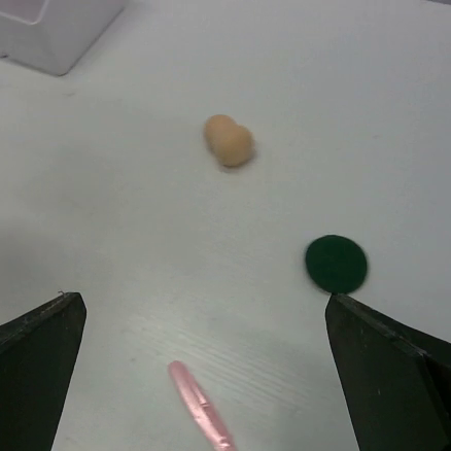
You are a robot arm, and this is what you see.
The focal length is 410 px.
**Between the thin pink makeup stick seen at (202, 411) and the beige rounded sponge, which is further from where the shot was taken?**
beige rounded sponge

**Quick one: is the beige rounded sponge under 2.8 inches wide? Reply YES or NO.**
YES

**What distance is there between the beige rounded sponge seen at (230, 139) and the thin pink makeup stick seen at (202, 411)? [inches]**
9.0

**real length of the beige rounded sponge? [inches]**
2.1

